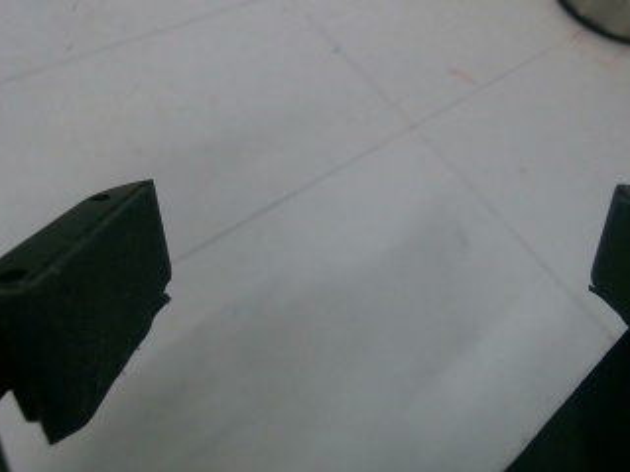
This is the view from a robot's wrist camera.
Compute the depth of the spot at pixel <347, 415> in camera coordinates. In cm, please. Somewhere near 11.9 centimeters.
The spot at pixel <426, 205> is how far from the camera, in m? 0.154 meters, roughly.
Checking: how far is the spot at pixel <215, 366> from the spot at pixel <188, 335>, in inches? About 0.5 inches, straight-line.
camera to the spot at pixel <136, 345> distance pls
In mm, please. Approximately 78 millimeters.
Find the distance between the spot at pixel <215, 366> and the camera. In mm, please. Approximately 123 millimeters.
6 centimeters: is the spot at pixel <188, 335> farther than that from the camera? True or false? True.
